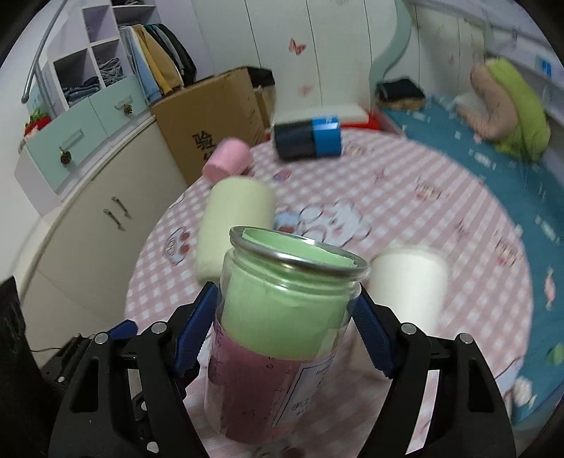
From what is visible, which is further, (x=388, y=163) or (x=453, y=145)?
(x=453, y=145)

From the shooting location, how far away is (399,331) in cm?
7.0

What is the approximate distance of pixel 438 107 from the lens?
1.116 meters

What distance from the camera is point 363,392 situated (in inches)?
5.09

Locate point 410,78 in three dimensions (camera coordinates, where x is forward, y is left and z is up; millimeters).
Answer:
(1123, -976, 1140)

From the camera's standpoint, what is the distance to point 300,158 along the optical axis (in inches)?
14.45

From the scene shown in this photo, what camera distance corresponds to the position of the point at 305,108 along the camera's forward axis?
144.8 cm

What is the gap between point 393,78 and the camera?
116.2 centimetres

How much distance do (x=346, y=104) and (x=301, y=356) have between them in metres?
1.715

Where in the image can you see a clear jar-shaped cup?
(282,317)

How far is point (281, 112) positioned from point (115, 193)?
50.08 inches

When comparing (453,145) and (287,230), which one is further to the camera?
(453,145)

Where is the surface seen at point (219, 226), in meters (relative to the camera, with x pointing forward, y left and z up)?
(0.188, 0.055, 0.002)

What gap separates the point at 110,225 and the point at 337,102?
161.6 centimetres

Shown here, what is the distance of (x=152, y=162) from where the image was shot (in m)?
0.885

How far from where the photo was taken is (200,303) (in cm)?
9.0

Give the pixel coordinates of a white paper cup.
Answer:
(409, 285)

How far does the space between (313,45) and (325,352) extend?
1660mm

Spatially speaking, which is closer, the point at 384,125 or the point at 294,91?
the point at 384,125
